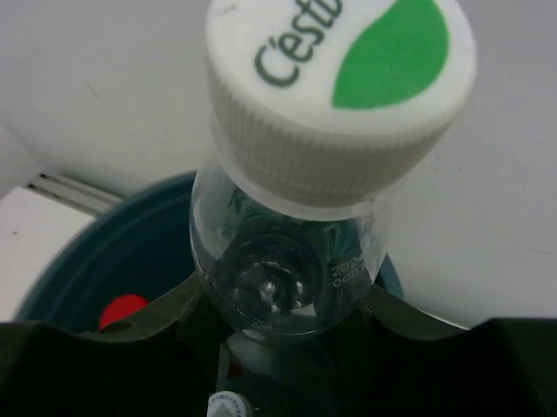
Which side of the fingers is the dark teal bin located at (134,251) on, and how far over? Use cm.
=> left 11.3
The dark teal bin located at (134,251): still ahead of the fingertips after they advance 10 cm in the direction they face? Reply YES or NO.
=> NO
